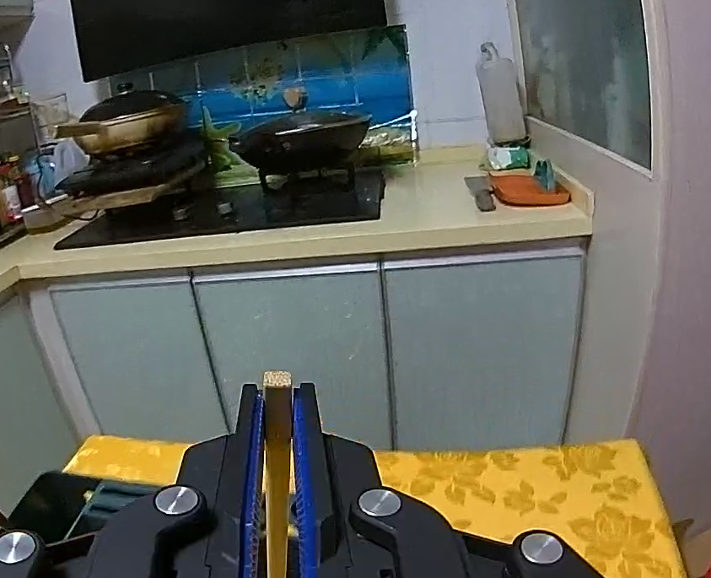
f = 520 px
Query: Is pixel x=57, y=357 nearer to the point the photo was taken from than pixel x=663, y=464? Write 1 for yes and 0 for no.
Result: 0
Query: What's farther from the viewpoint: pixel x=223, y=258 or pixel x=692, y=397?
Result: pixel x=223, y=258
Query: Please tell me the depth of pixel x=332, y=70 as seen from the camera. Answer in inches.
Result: approximately 51.7 inches
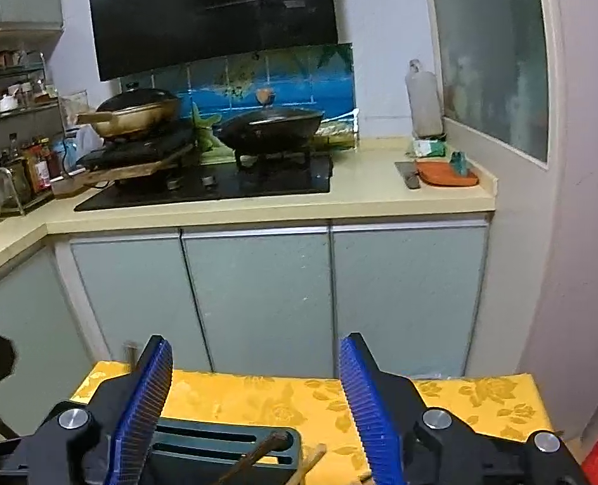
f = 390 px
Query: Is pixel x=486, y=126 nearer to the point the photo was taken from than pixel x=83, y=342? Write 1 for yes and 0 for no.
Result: 1
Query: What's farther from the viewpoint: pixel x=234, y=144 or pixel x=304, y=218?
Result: pixel x=234, y=144
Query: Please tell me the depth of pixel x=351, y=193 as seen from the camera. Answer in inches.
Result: approximately 36.1 inches
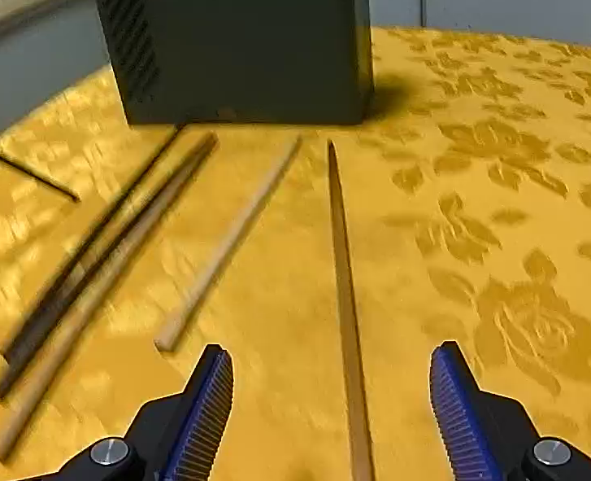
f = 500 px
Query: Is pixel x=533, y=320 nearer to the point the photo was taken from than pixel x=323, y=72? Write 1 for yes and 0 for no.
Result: 1
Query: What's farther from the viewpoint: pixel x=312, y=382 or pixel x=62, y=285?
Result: pixel x=62, y=285
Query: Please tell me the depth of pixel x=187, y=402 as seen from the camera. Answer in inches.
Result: approximately 3.7 inches
